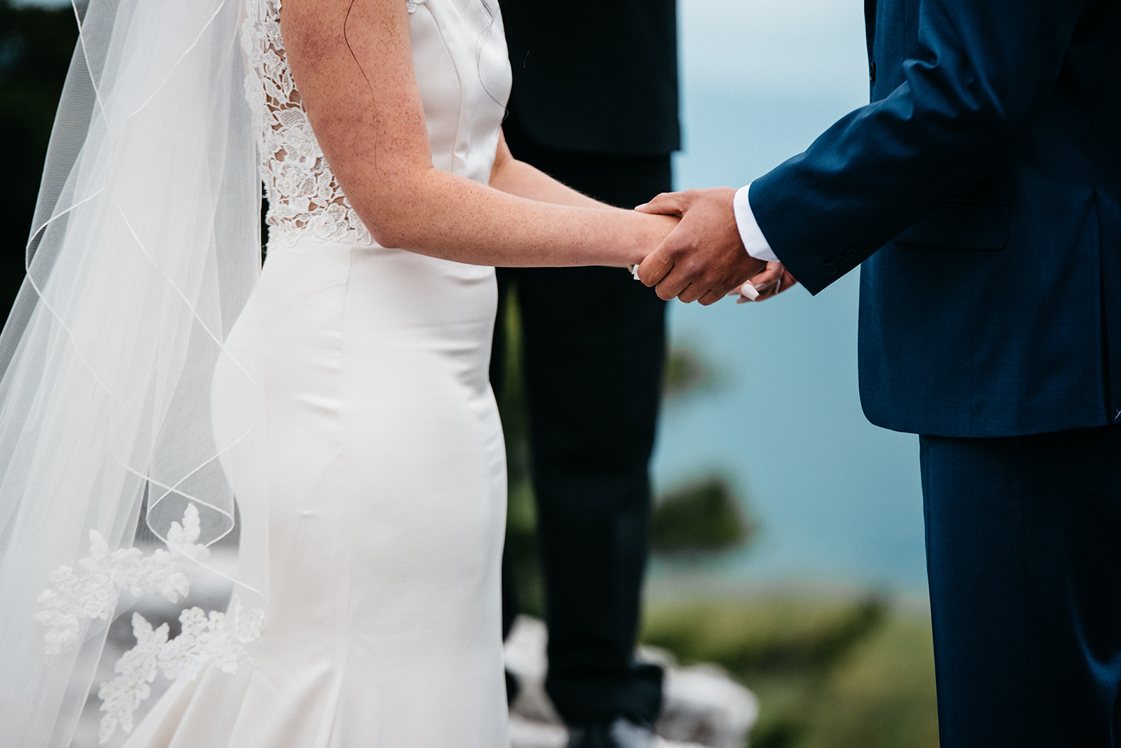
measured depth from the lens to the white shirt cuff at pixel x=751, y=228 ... 1.84 m
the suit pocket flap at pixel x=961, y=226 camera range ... 1.73 m
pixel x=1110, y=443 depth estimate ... 1.74 m
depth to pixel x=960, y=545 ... 1.76 m
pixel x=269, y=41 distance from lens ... 1.68 m
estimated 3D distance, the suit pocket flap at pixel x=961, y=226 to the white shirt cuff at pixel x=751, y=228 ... 0.24 m
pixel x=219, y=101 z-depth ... 1.72 m
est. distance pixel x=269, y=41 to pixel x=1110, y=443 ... 1.03 m
